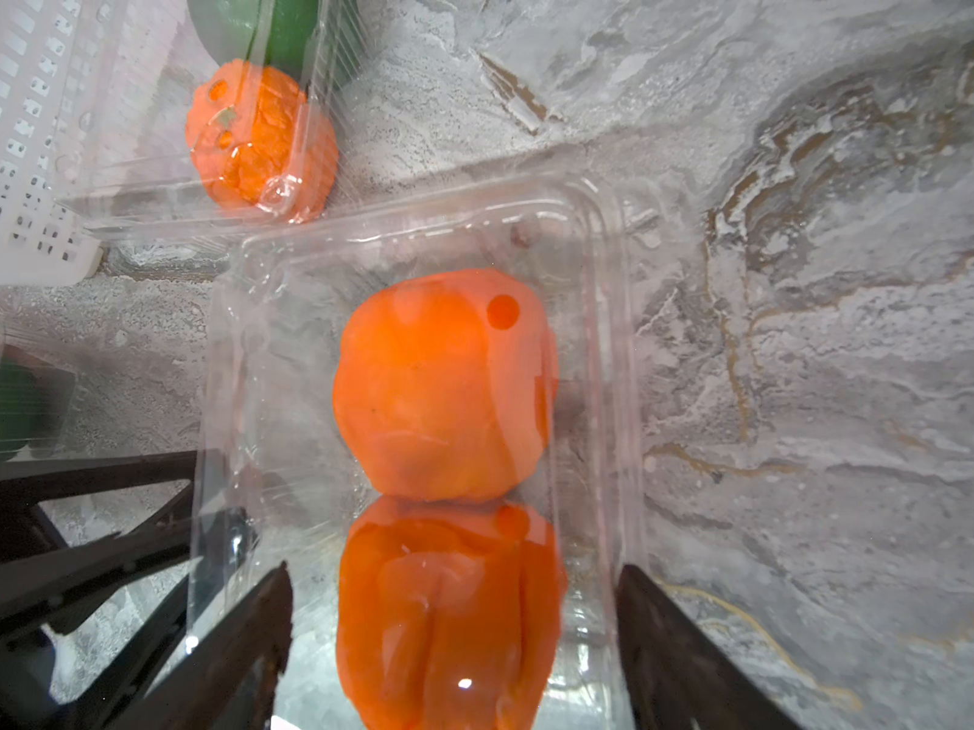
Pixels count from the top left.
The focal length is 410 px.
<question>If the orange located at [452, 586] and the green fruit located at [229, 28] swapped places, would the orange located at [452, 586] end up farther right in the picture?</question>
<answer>no</answer>
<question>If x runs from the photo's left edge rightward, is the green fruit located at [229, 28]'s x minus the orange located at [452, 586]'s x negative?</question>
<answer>yes</answer>
